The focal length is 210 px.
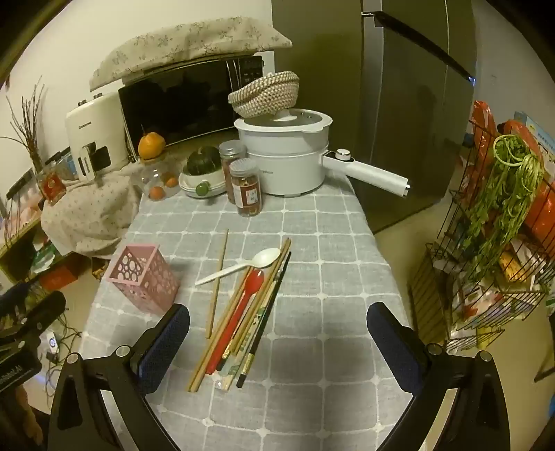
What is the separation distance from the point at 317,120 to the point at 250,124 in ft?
0.512

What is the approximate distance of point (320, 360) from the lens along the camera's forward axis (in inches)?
9.89

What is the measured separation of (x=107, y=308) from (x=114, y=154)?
520 mm

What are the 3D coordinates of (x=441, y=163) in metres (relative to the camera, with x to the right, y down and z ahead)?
(0.766, -0.379, 0.739)

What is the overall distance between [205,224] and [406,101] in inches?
25.43

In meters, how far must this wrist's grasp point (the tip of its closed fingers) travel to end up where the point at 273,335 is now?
0.180

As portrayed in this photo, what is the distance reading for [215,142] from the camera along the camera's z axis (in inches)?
24.08

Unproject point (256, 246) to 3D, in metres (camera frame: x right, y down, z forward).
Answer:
(-0.044, 0.004, 0.406)

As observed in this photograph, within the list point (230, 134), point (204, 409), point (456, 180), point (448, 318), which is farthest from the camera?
point (456, 180)

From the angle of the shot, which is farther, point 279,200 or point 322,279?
point 279,200

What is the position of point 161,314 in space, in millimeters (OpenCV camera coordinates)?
(-194, 117, 302)

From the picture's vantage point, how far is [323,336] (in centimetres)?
27.7

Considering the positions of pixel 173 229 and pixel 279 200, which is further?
pixel 279 200

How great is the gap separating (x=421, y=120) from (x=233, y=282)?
0.744m

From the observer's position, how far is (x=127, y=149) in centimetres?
55.8

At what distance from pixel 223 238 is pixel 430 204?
1.123 metres

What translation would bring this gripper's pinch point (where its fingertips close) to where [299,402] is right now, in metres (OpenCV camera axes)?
(0.024, 0.160, 0.082)

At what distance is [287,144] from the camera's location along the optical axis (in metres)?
0.400

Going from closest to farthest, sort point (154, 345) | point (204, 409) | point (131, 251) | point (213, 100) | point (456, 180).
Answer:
point (154, 345), point (204, 409), point (131, 251), point (213, 100), point (456, 180)

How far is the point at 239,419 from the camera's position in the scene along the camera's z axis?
196 millimetres

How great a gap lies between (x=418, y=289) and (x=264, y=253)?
1.675 ft

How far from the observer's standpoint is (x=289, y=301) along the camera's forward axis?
1.056ft

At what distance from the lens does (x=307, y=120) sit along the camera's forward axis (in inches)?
16.95

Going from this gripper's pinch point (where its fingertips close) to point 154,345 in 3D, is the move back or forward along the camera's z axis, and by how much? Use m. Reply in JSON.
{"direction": "back", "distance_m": 0.063}

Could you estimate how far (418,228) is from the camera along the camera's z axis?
87.0 centimetres

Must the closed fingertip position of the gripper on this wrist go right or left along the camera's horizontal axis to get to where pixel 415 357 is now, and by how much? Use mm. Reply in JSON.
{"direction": "right", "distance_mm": 49}

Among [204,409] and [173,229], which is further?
[173,229]
